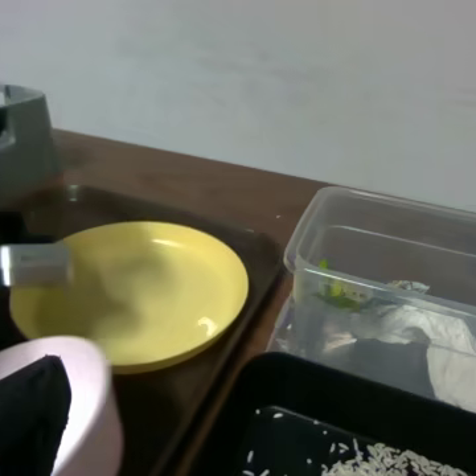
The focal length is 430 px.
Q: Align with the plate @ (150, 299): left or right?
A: Left
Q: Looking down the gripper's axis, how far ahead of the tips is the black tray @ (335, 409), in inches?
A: 5.1 in
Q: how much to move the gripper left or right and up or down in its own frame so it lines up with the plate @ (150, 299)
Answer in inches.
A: 4.1 in to the left, 5.0 in down
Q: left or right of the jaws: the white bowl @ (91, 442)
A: Left
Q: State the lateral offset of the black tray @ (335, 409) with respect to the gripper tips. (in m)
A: 0.040 m to the right
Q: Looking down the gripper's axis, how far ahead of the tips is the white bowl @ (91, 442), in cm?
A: 7.0 cm
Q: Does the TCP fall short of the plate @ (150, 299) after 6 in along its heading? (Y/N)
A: Y
